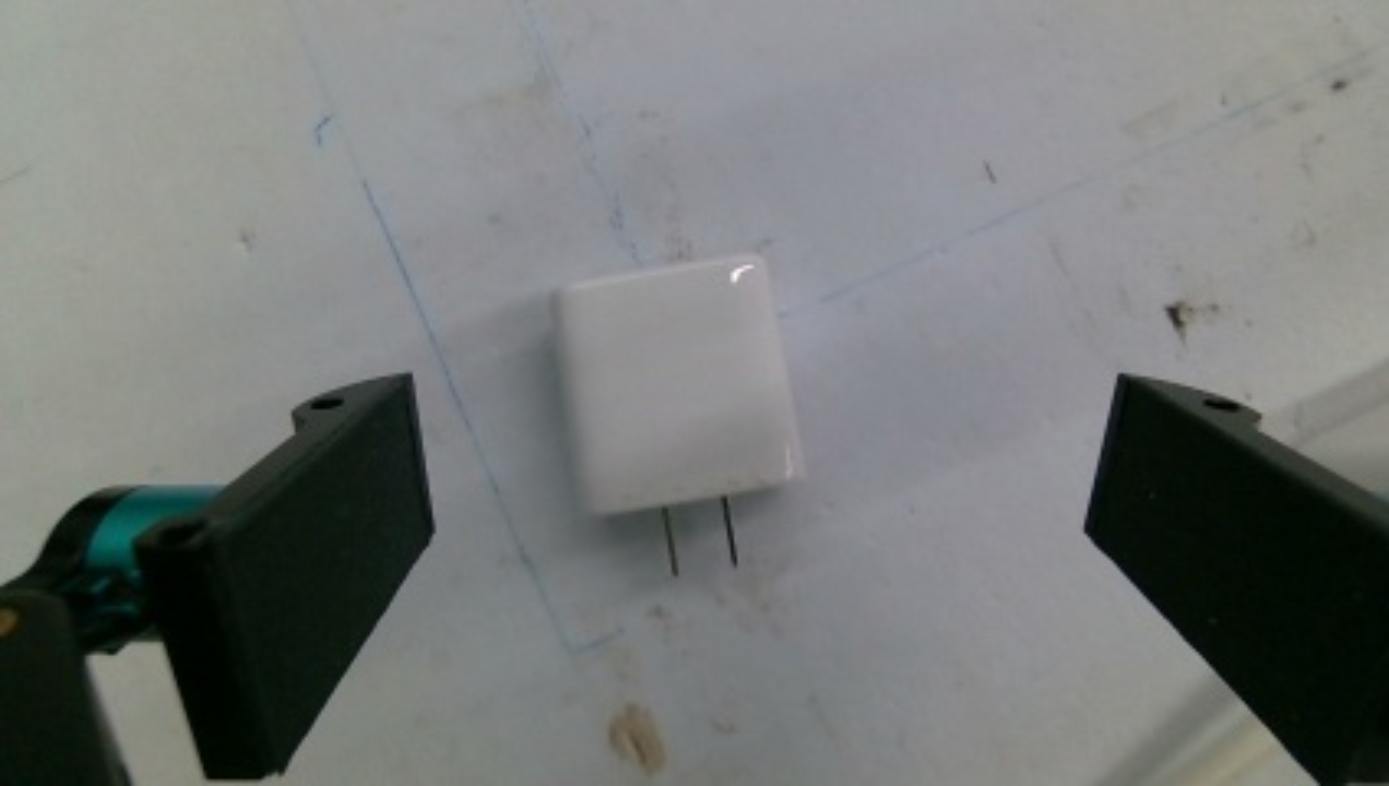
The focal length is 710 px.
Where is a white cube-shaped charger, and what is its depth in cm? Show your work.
Location: (666, 335)
Endpoints: (654, 273), (694, 498)
Size in pixels = sqrt((694 - 654)^2 + (498 - 273)^2) = 229 px
True size: about 4.8 cm
Depth = focal length * true size / size in pixels = 710 * 4.8 / 229 = 14.9 cm
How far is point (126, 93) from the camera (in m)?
0.18
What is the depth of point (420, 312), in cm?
17.3
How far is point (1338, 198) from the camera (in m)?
0.18
